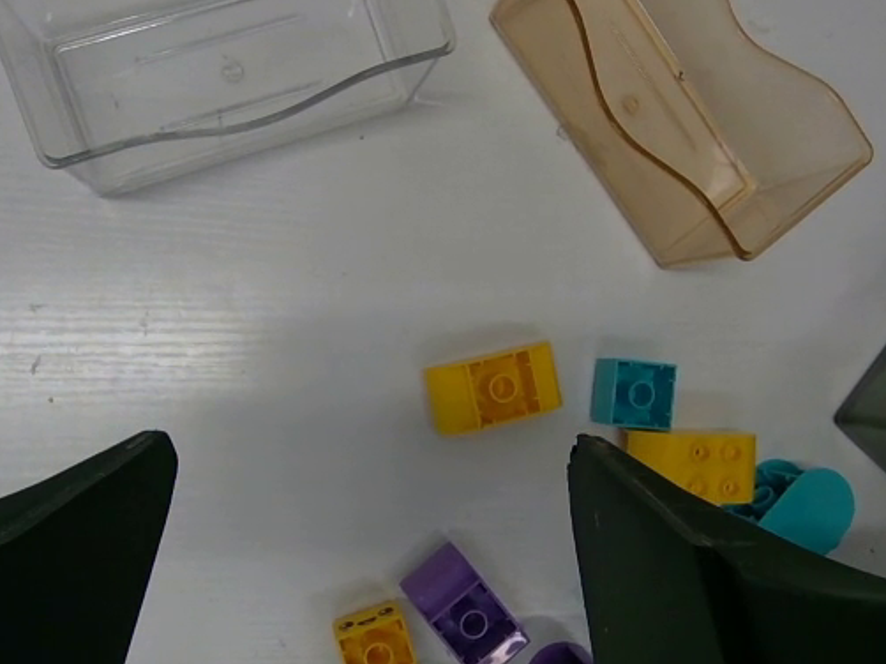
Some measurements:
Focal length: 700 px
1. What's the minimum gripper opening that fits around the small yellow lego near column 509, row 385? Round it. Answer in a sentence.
The width across the small yellow lego near column 509, row 385 works out to 3 centimeters.
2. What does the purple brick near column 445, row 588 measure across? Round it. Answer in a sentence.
The true width of the purple brick near column 445, row 588 is 3 centimeters.
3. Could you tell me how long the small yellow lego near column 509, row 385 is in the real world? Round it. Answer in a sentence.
In real life, the small yellow lego near column 509, row 385 is about 6 centimeters long.
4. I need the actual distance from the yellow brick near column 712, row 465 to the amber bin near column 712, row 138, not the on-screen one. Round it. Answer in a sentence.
The segment joining the yellow brick near column 712, row 465 and the amber bin near column 712, row 138 has a length of 17 centimeters.
